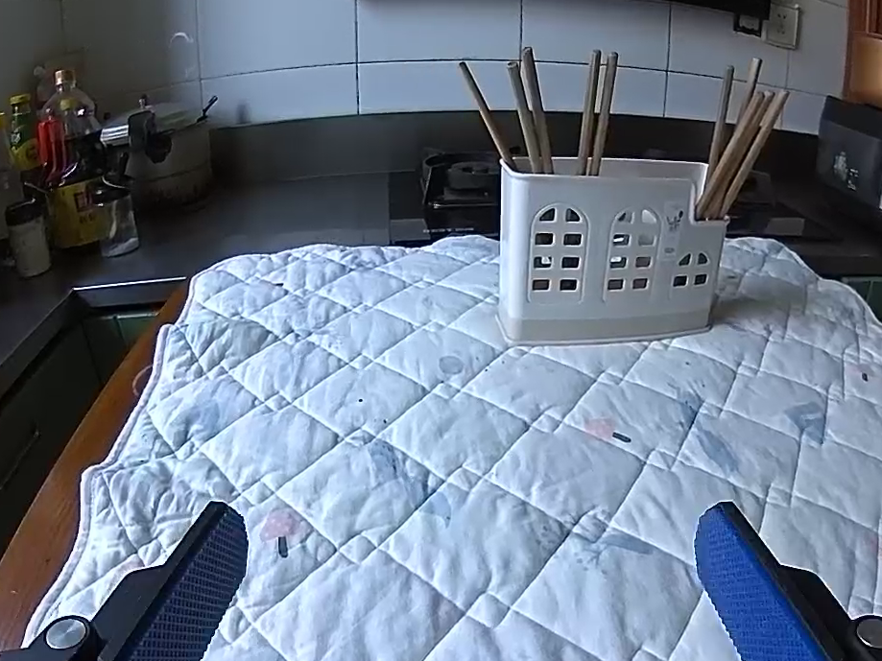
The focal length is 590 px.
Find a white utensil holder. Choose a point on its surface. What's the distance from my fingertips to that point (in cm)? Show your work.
Where the fingertips would meet: pixel (469, 498), depth ≈ 13.1 cm
White utensil holder: pixel (609, 258), depth ≈ 45.7 cm
Ahead = object depth - fingertip depth = 45.7 - 13.1 = 32.6 cm
Right of the fingertips ≈ 11.1 cm
Down from the fingertips ≈ -10.3 cm
Total distance = sqrt(ahead^2 + right^2 + down^2) = sqrt(32.6^2 + 11.1^2 + (-10.3)^2) = 35.9 cm
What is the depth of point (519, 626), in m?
0.251
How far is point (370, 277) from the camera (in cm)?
60.5
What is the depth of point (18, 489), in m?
0.504
